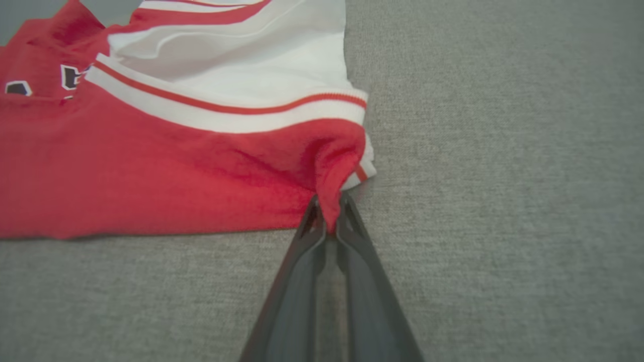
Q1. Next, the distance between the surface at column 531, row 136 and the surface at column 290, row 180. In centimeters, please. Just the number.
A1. 11.1

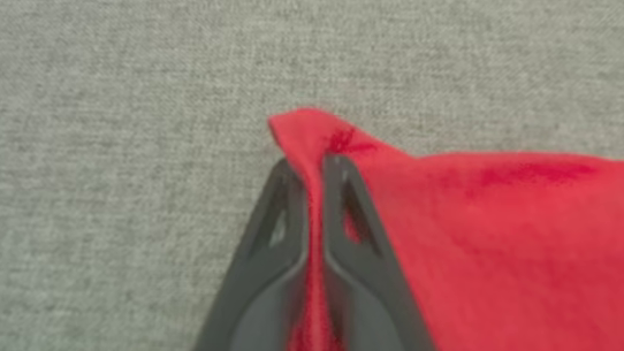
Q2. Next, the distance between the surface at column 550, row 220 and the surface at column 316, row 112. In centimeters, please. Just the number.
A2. 4.8

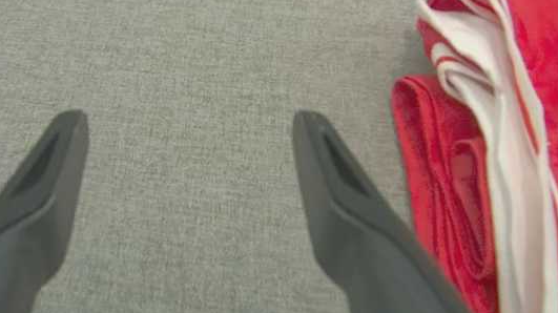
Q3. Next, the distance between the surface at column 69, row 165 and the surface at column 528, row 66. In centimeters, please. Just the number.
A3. 14.8

